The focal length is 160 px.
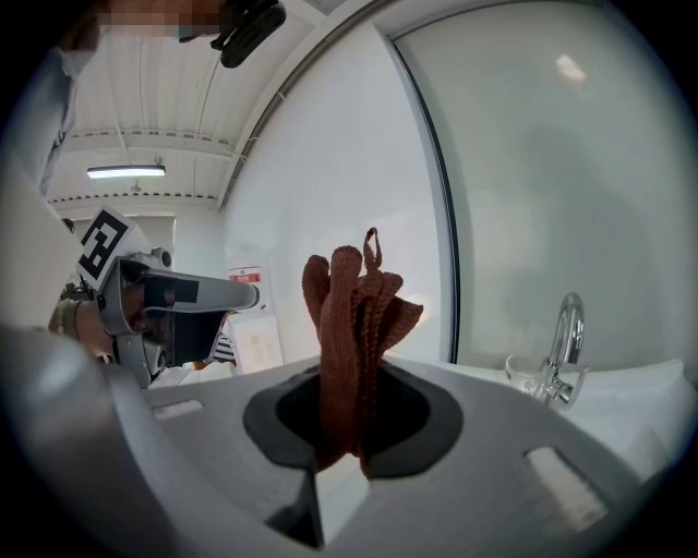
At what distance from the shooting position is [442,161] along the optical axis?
486 mm

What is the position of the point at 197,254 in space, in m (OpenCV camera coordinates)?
(-3.097, -0.377, 2.623)

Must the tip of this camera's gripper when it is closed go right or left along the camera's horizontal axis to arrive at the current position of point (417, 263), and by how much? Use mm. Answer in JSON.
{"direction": "right", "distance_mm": 192}

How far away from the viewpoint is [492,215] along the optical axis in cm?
40.4

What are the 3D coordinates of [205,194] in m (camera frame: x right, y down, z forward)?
(-2.994, -1.625, 2.549)

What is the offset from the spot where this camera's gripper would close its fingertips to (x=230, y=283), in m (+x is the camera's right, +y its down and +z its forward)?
(-0.109, -0.042, 0.033)

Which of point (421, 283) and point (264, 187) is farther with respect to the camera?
point (264, 187)

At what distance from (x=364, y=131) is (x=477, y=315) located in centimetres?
77.7

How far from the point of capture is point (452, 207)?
19.00 inches

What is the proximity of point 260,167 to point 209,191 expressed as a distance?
7.611ft

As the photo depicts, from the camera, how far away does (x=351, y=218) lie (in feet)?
1.939

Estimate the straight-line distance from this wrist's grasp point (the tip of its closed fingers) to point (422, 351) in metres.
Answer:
0.432

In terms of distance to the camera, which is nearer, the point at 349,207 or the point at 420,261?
the point at 420,261

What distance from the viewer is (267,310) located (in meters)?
1.068

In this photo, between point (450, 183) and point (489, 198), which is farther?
point (450, 183)

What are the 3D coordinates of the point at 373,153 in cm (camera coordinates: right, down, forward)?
(8.1, -42.5, 50.4)

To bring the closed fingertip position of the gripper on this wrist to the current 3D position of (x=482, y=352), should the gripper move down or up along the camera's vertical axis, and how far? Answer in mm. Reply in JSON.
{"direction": "down", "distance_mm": 214}

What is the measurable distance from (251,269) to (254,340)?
454 mm

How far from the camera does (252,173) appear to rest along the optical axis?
1.505 metres

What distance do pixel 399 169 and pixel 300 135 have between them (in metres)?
0.809

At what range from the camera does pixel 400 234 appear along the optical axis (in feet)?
1.529

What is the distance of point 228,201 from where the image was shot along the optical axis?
2583 millimetres

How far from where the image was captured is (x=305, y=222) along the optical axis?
0.796m

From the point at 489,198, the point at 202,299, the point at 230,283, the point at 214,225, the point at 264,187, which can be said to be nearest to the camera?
the point at 202,299

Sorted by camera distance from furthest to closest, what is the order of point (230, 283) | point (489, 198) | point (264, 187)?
point (264, 187) → point (489, 198) → point (230, 283)

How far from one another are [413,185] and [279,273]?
3.001ft

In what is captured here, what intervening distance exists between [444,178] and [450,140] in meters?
0.167
